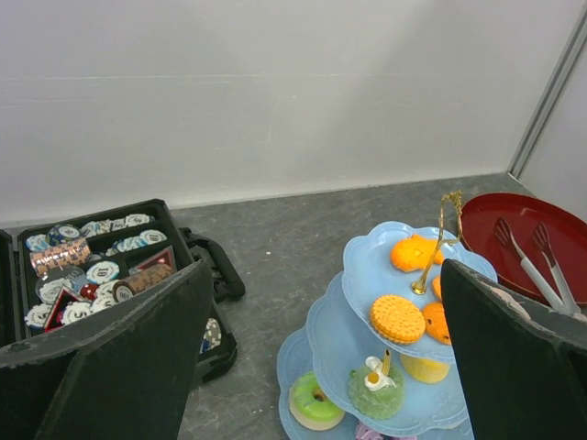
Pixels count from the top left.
With respect to the gripper, is the green donut at (316, 412) located on the left or on the right? Left
Ignoring left-right and up-down, how far ahead of the fingers along the tool axis is the green donut at (316, 412) in cm? ~3 cm
